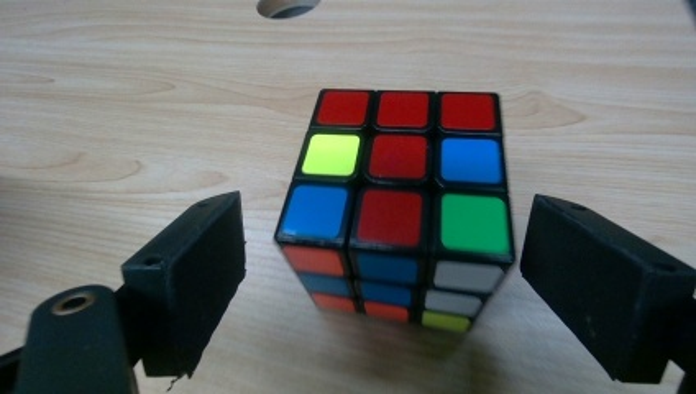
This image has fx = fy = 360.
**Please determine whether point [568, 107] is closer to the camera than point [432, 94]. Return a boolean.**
False

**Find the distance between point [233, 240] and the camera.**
Approximately 8.8cm.

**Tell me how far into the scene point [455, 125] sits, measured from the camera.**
Approximately 8.7cm.

